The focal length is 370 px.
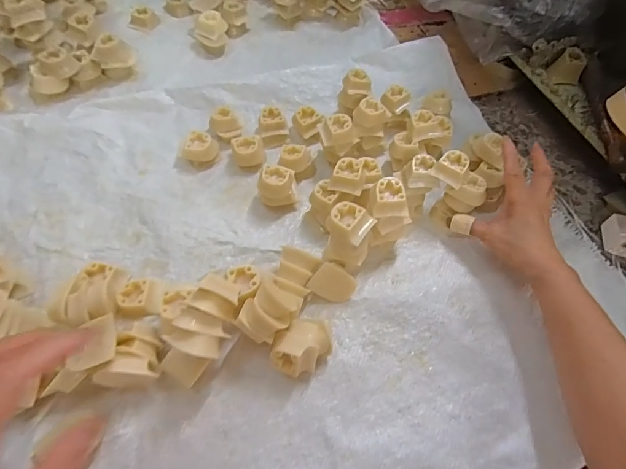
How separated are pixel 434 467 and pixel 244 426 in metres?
0.173

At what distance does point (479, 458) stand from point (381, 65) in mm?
552

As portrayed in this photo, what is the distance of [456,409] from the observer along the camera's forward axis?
33.6 centimetres

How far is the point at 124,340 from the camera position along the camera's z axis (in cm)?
34.0

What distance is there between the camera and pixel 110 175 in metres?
0.485

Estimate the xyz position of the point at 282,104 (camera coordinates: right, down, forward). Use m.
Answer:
(-0.042, -0.194, 0.549)

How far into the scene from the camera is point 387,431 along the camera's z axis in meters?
0.329

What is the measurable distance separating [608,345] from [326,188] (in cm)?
30.3

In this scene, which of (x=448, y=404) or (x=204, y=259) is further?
(x=204, y=259)

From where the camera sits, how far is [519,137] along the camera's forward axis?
53.0 cm

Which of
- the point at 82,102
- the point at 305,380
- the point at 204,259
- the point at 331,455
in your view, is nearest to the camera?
the point at 331,455

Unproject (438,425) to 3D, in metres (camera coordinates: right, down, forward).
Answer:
(0.118, 0.178, 0.330)

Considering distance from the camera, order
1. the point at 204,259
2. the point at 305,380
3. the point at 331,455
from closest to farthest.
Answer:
1. the point at 331,455
2. the point at 305,380
3. the point at 204,259

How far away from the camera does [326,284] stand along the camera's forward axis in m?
0.380

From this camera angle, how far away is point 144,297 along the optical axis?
1.268 ft

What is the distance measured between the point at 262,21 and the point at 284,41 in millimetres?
90

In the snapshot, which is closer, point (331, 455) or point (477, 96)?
point (331, 455)

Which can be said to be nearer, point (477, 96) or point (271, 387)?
point (271, 387)

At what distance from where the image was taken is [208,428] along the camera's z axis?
33.8 cm

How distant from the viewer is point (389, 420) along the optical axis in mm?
334

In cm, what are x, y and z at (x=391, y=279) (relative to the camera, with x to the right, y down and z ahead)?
(8.9, 5.0, 40.5)

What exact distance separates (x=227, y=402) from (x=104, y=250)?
0.223 m

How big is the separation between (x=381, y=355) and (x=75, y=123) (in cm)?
49.4
